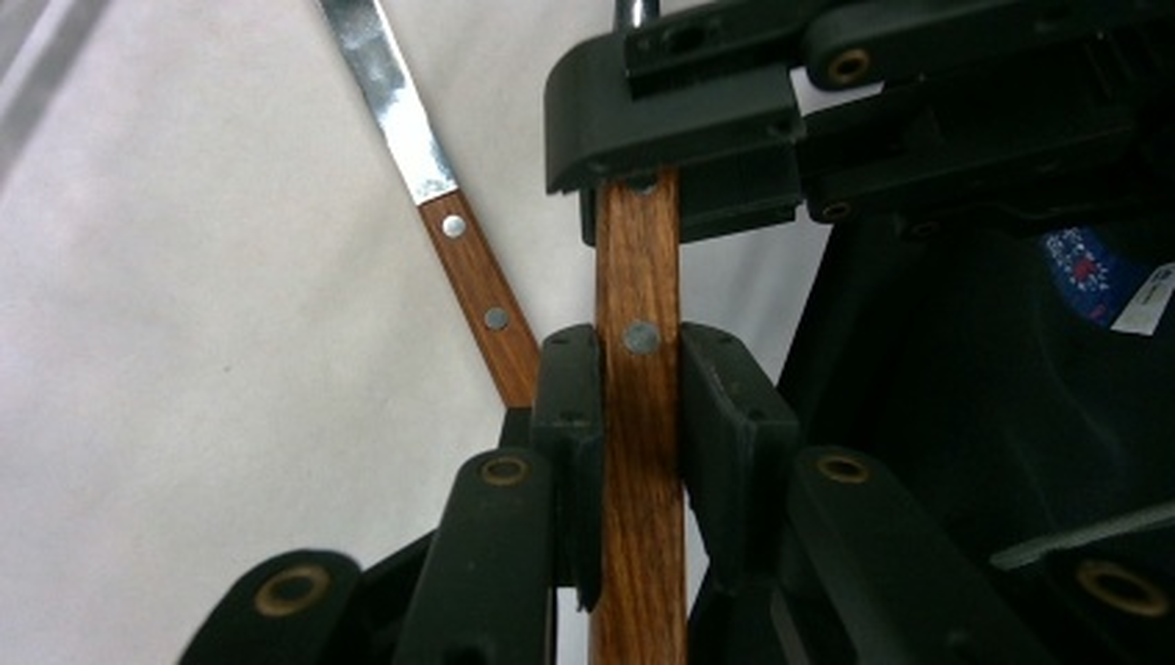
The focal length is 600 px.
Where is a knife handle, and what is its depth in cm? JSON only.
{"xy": [494, 320], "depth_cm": 15.9}
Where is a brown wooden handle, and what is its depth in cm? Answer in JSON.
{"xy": [638, 616], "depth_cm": 8.5}
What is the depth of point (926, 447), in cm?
20.2
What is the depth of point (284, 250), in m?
0.16
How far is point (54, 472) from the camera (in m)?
0.15
